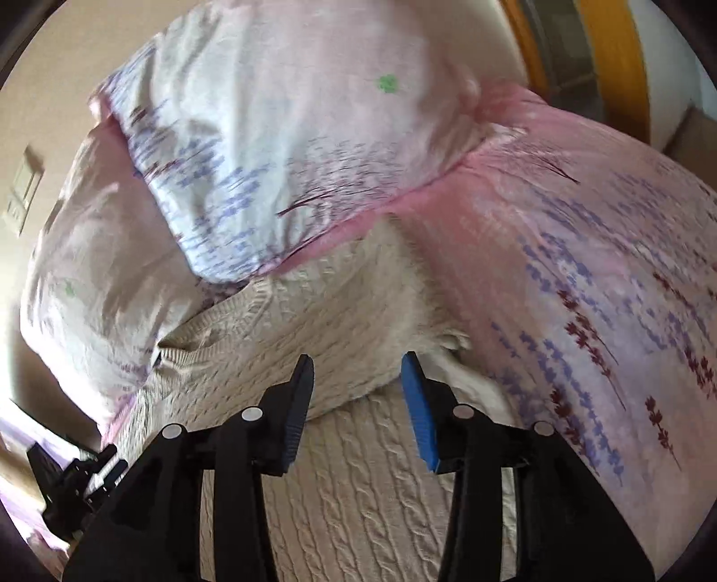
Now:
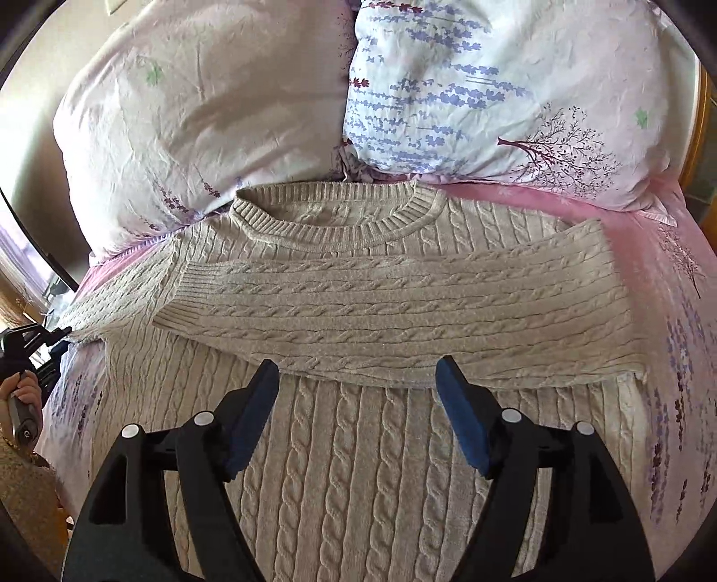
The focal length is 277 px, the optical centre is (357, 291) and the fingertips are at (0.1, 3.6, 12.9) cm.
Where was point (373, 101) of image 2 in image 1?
[192, 244]
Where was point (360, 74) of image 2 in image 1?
[175, 230]
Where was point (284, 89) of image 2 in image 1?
[144, 265]
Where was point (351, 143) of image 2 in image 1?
[202, 277]
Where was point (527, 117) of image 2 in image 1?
[282, 182]
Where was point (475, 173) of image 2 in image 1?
[289, 244]
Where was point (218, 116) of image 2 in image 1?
[119, 301]
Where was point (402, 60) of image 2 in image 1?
[187, 207]
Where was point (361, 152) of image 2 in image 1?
[212, 278]
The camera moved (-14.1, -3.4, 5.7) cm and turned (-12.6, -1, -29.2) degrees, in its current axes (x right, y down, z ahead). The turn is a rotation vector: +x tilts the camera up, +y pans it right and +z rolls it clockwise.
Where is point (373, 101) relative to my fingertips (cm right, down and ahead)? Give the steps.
Match in image 1: (192, 244)
Lens distortion: too large to triangulate
Depth by eye ~ 20.4 cm
Right of the camera ~ 1.3 cm
Down from the camera ~ -16.9 cm
Offset = (right, down, depth) - fingertips = (1.3, -16.9, 20.4) - (0.1, 3.6, 12.9) = (1.2, -20.5, 7.5) cm
If I closed now, would that point be between the fingertips? no
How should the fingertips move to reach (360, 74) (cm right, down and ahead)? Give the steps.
Match in image 1: (175, 230)
Lens distortion: too large to triangulate
Depth by eye ~ 19.1 cm
Right of the camera ~ 0.2 cm
Down from the camera ~ -19.5 cm
Offset = (right, down, depth) - fingertips = (0.2, -19.5, 19.1) - (0.1, 3.6, 12.9) = (0.1, -23.1, 6.2) cm
If I closed now, would that point be between the fingertips? no
